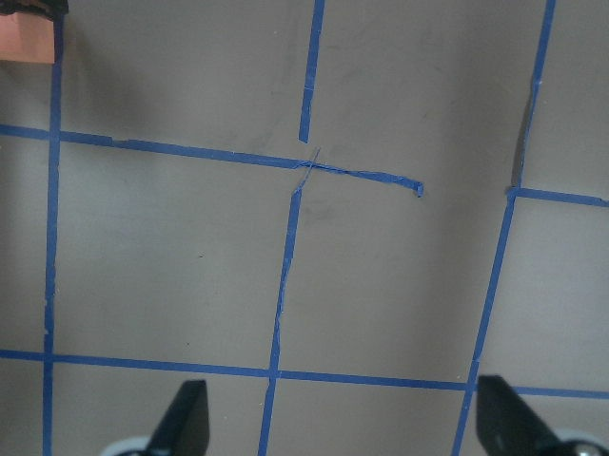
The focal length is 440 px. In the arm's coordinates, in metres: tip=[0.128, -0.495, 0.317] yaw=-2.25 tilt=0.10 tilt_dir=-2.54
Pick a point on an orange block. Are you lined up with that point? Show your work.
Orange block: at (26, 33)
Where the gripper would land: (291, 244)
Gap right in the image ≈ -0.220 m
Gap up in the image ≈ 0.200 m
Image right, in the arm's axes = (cos(yaw), sin(yaw)) = (cos(-2.25), sin(-2.25)) = (-0.628, -0.778)
Image up, in the arm's axes = (-sin(yaw), cos(yaw)) = (0.778, -0.628)
Move = gap right × image right + gap up × image up = -0.220 × (-0.628, -0.778) + 0.200 × (0.778, -0.628) = (0.294, 0.046) m
New position = tip + move = (0.128, -0.495) + (0.294, 0.046) = (0.422, -0.449) m
Length of the move = √(0.294² + 0.046²) = 0.298 m
Lined up (within 0.02 m)? 0.298 ≥ 0.02, so no
